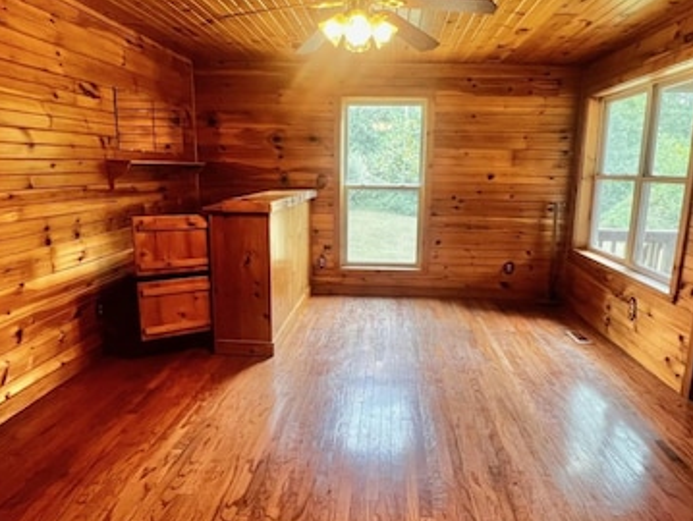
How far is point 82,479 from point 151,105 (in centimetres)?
312

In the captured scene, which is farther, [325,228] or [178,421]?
[325,228]

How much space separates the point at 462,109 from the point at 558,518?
13.0 ft

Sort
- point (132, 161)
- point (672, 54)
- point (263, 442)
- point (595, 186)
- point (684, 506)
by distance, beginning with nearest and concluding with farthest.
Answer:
point (684, 506) → point (263, 442) → point (672, 54) → point (132, 161) → point (595, 186)

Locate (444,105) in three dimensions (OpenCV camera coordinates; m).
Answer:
(1.02, -1.59, 4.88)

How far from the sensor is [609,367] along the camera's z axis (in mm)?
3367

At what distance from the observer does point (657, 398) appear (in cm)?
289

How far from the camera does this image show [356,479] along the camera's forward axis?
2152mm

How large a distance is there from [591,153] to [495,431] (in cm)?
324

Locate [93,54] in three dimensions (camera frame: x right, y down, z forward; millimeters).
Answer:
(-1721, -1408, 3378)

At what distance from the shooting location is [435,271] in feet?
17.1

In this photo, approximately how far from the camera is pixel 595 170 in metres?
4.60

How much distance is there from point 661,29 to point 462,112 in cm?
189

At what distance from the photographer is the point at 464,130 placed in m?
4.91

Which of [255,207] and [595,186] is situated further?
[595,186]

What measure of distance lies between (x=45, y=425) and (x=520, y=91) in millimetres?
4762

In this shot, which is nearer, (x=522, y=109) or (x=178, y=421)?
(x=178, y=421)

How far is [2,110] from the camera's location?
261 centimetres

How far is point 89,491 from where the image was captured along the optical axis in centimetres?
210

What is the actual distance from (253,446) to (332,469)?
454 mm

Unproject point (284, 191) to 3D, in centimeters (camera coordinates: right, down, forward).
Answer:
(-60, -68, 483)

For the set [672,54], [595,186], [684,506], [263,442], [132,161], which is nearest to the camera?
[684,506]

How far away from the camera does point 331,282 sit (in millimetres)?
5372
